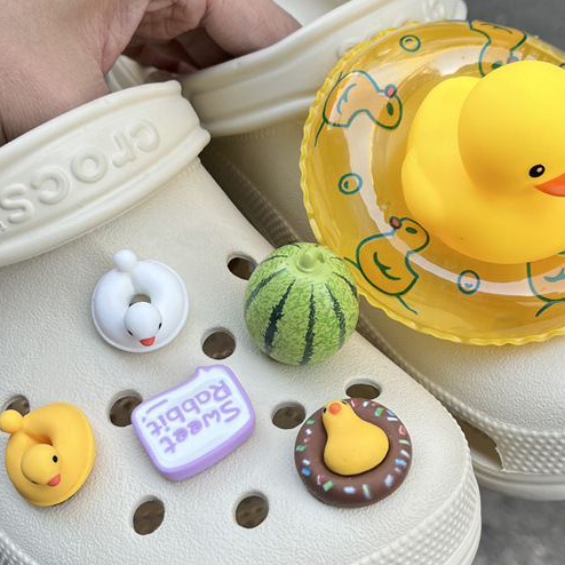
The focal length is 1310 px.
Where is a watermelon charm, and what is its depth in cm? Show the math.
Pixel: (301, 304)
Endpoints: (291, 365), (311, 243)
Span in the image = √((311 − 291)² + (365 − 243)²) = 124 px
Actual span ≈ 2.9 cm
Distance from the camera = focal length × actual span / span in the image = 1310 × 2.9 / 124 = 30.6 cm
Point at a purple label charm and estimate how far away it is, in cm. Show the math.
Pixel: (195, 422)
Endpoints: (146, 452), (244, 391)
Span in the image = √((244 − 146)² + (452 − 391)²) = 115 px
Actual span ≈ 2.7 cm
Distance from the camera = focal length × actual span / span in the image = 1310 × 2.7 / 115 = 30.8 cm
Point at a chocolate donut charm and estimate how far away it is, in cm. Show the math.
Pixel: (352, 453)
Endpoints: (296, 463), (410, 442)
Span in the image = √((410 − 296)² + (463 − 442)²) = 116 px
Actual span ≈ 2.6 cm
Distance from the camera = focal length × actual span / span in the image = 1310 × 2.6 / 116 = 29.4 cm
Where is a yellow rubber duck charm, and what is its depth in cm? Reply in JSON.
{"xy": [507, 164], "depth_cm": 29.3}
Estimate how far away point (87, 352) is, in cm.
31.9
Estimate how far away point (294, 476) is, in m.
0.30
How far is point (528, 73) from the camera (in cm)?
29.0
